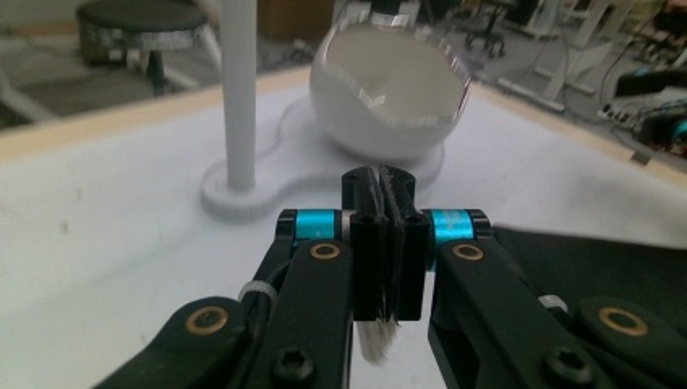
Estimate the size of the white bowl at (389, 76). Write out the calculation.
Physical size ~ 12.0 cm
Opposite edges: (318, 55), (454, 123)
Size in pixels = sqrt((454 - 318)**2 + (123 - 55)**2) = 152 px
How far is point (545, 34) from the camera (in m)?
4.10
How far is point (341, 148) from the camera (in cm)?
32.6
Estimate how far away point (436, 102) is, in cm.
32.2
